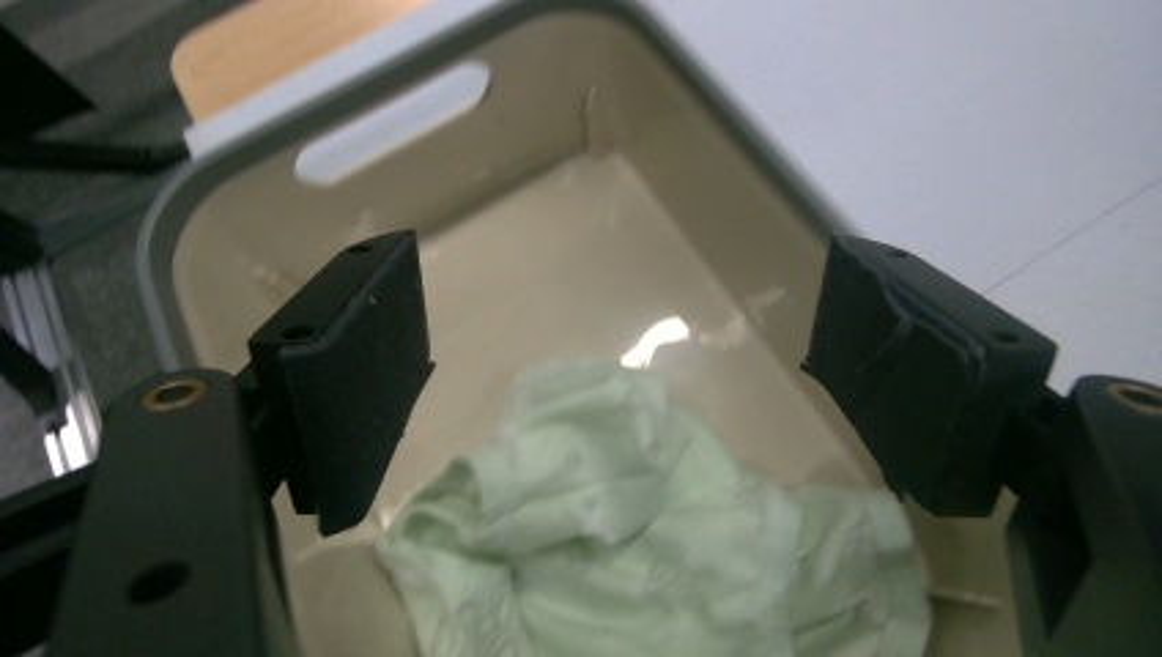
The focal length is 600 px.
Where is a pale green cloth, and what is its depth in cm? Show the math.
Pixel: (645, 535)
Edges: (404, 509), (900, 509)
Size in pixels = 900 - 404 = 496 px
Real size ~ 16.9 cm
Distance = focal length * real size / size in pixels = 600 * 16.9 / 496 = 20.4 cm
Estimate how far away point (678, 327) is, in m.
0.255
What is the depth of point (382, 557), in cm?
21.4
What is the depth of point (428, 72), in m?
0.214
